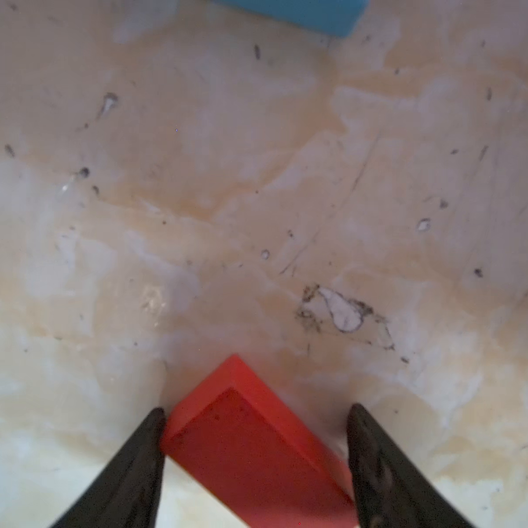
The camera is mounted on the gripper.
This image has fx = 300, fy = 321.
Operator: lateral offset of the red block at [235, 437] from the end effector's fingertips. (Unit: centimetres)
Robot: left: 0.5 centimeters
